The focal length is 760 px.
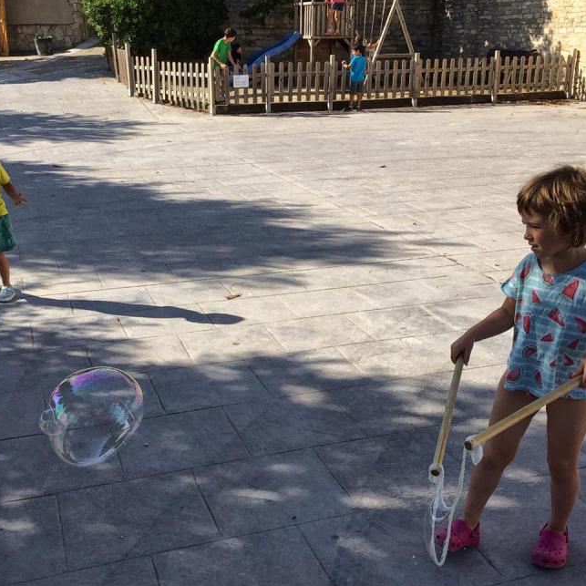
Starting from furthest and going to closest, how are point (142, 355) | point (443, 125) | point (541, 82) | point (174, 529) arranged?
point (541, 82)
point (443, 125)
point (142, 355)
point (174, 529)

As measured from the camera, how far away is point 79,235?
7.33 m

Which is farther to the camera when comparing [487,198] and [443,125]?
[443,125]

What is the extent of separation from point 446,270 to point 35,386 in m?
3.48

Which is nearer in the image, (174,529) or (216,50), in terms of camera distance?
(174,529)

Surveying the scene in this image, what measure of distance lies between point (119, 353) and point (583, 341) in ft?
9.88

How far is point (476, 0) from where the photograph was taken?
24902 mm

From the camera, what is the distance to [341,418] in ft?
13.1

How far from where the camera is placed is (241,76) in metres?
16.5

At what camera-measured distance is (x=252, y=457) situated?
11.9ft

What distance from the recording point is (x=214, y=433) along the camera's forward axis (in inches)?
151

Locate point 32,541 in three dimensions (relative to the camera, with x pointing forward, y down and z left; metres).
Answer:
(3.03, 1.00, 1.05)

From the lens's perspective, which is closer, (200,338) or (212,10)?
(200,338)

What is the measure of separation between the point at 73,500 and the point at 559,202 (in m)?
2.33

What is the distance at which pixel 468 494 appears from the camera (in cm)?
296

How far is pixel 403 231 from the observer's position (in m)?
7.43

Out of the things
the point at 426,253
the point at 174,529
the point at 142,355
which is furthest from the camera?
the point at 426,253

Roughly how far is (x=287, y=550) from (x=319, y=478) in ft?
1.72

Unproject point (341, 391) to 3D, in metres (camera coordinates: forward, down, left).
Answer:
(4.30, 0.56, -0.27)

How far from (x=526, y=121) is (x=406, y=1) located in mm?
13628

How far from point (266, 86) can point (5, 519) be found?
1476 centimetres

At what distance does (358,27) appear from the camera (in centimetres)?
2708

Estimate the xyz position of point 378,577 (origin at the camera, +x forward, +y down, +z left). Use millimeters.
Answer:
(2864, 1061, -319)
